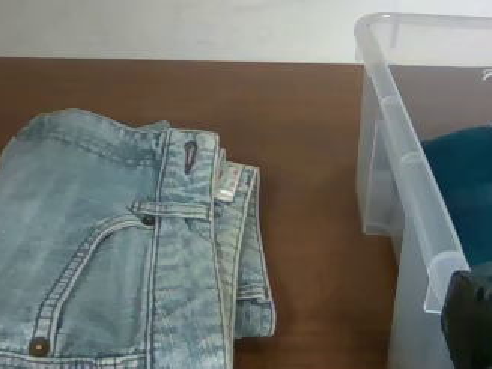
the container near 455,67 forward distance from tips along the gripper's axis: 272 millimetres
the container near 455,67 L/R of the jaws: right
remaining TCP advance to the light blue jeans near 100,253: 161 millimetres
the light blue jeans near 100,253 left-right offset from the jaws: left: 66 millimetres
